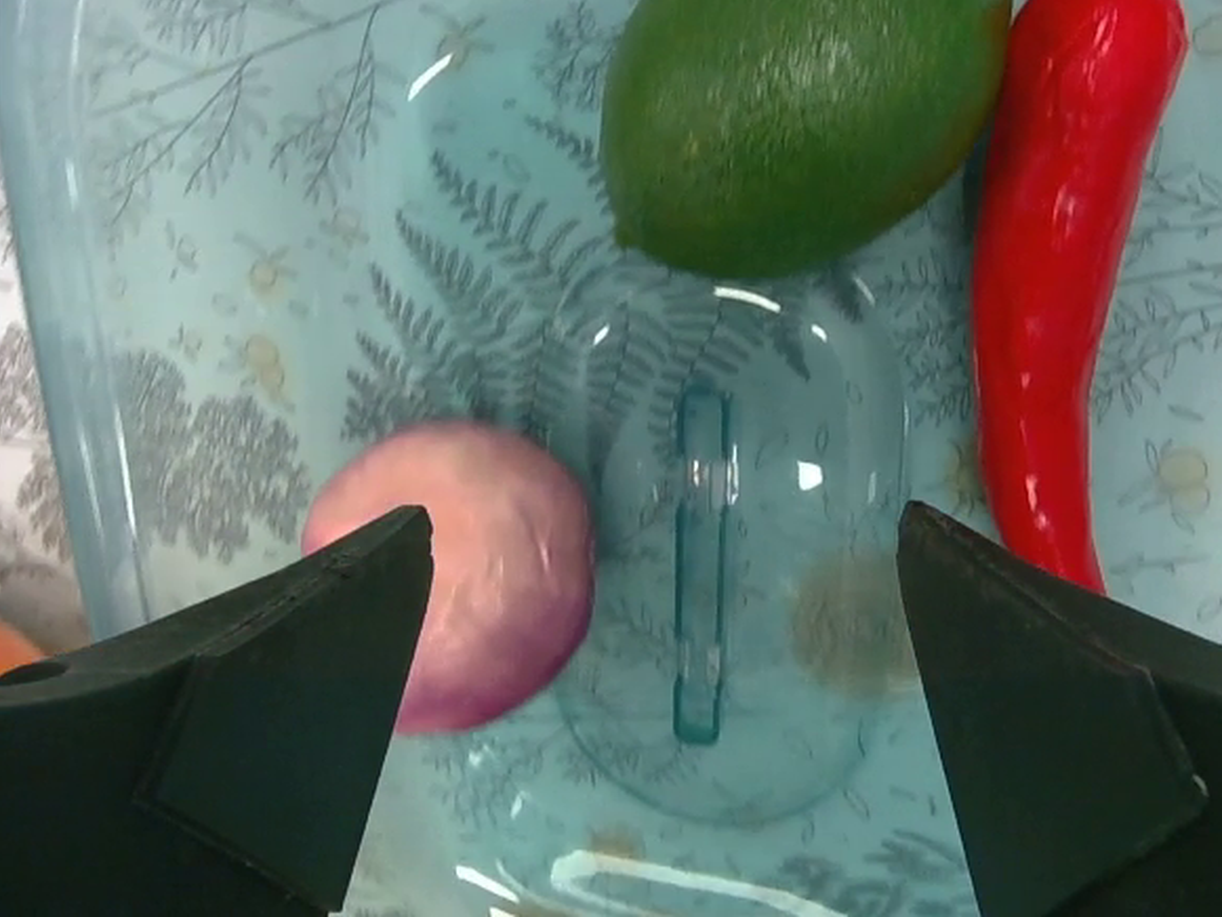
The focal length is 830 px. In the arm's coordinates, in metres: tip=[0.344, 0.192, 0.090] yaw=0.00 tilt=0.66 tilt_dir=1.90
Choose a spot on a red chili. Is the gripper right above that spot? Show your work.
Red chili: pixel (1098, 45)
Where the gripper would land: (737, 426)
Gap right in the image ≈ 0.070 m
Gap up in the image ≈ 0.085 m
Image right, in the arm's axes = (cos(yaw), sin(yaw)) = (cos(0.00), sin(0.00)) = (1.000, 0.000)
Image up, in the arm's axes = (-sin(yaw), cos(yaw)) = (0.000, 1.000)
Move = gap right · image right + gap up · image up = 0.070 · (1.000, 0.000) + 0.085 · (0.000, 1.000) = (0.070, 0.085) m
Goal = tip + move = (0.344, 0.192) + (0.070, 0.085) = (0.414, 0.277) m
Length of the move = √(0.070² + 0.085²) = 0.110 m
Lined up (within 0.02 m)? 0.110 ≥ 0.02, so no
